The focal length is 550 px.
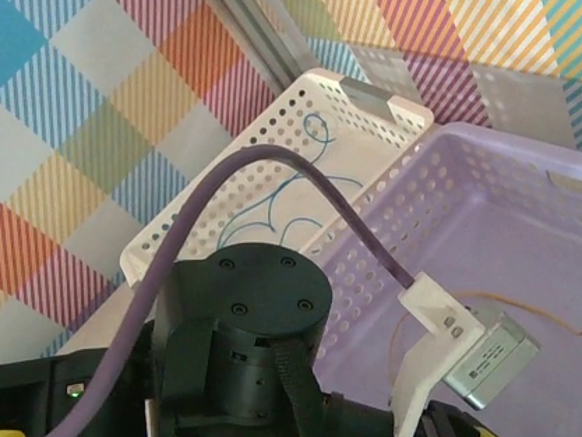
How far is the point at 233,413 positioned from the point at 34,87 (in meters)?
0.537

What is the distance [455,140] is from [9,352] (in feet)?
2.033

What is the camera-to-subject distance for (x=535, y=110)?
18.06 inches

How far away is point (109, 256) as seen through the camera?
74.3 centimetres

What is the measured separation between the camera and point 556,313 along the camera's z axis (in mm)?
377

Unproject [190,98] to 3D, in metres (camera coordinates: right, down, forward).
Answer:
(-0.132, -0.157, 0.731)

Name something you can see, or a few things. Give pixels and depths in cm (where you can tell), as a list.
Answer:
- white basket [274, 137]
- purple basket [581, 193]: 36.0 cm

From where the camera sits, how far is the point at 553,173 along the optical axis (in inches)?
14.52

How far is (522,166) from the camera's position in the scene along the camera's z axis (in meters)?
0.389

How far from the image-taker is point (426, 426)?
0.255 metres

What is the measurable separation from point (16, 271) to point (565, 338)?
0.618 metres

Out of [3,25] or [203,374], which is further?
[3,25]

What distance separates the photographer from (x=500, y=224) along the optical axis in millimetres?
443

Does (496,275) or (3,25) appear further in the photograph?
(3,25)

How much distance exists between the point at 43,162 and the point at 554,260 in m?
0.561

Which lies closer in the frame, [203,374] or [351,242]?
[203,374]

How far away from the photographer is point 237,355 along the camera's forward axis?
0.679ft

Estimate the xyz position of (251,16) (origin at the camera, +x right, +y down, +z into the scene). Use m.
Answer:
(-0.050, -0.257, 0.712)
